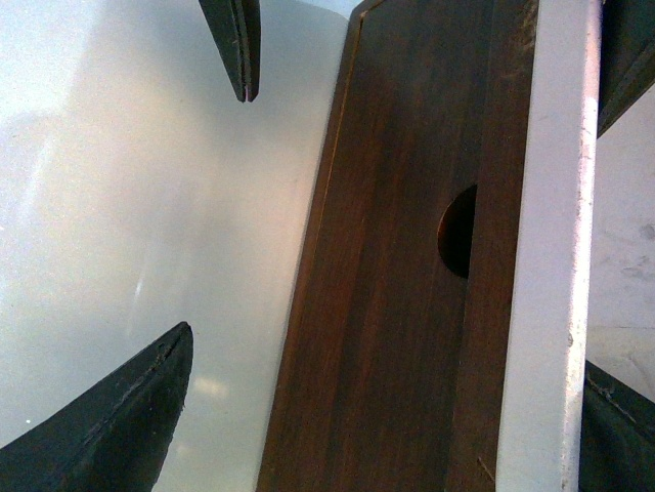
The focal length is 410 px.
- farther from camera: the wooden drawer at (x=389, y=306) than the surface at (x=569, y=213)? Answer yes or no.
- yes
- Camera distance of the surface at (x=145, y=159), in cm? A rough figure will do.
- ~19 cm
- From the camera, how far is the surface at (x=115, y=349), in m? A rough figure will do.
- ~0.18 m
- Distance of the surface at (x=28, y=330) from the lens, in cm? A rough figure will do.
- ~16 cm
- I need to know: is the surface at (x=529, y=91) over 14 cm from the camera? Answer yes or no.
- no
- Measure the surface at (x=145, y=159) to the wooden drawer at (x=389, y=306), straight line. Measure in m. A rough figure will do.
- ~0.13 m
